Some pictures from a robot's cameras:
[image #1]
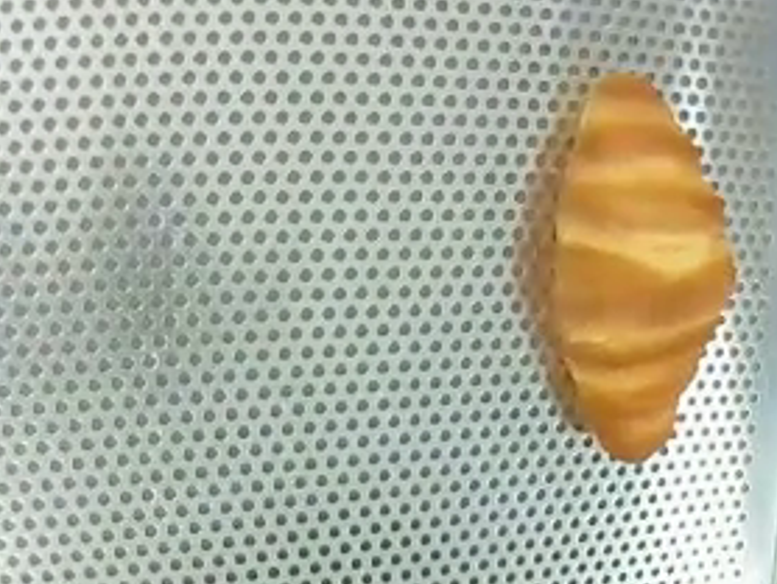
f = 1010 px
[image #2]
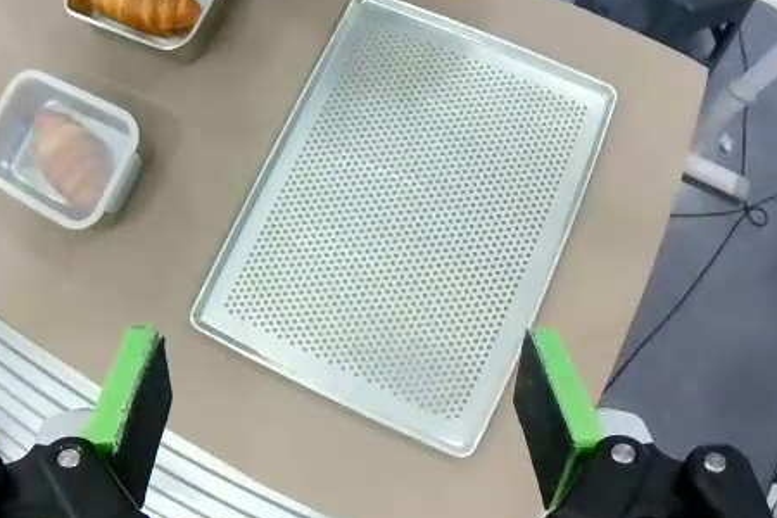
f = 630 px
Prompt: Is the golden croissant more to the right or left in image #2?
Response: left

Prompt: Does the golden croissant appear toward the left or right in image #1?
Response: right

